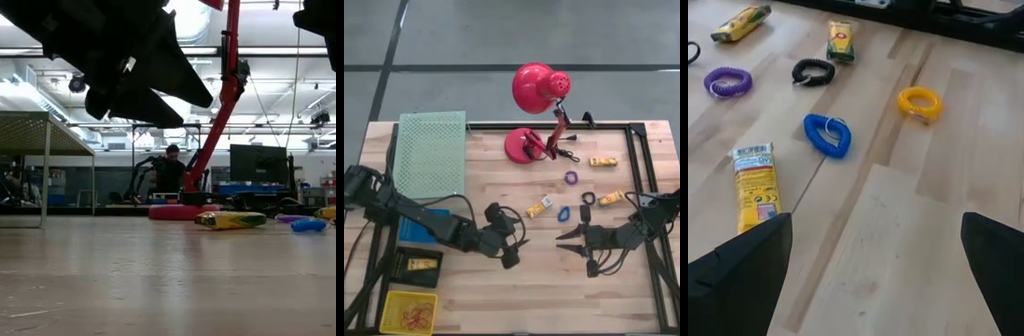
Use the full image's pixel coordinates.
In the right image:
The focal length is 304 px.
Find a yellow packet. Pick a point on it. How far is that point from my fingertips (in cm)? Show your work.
Where the fingertips would meet: pixel (880, 224), depth ≈ 11.0 cm
Yellow packet: pixel (752, 185), depth ≈ 23.4 cm
Forward = object depth - fingertip depth = 23.4 - 11.0 = 12.4 cm
Right of the fingertips ≈ -8.7 cm
Down from the fingertips ≈ -0.8 cm
Distance = √(forward² + right² + down²) = √(12.4² + (-8.7)² + (-0.8)²) = 15.2 cm
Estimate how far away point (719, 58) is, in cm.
38.2
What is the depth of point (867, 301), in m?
0.20
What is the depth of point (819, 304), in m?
0.20
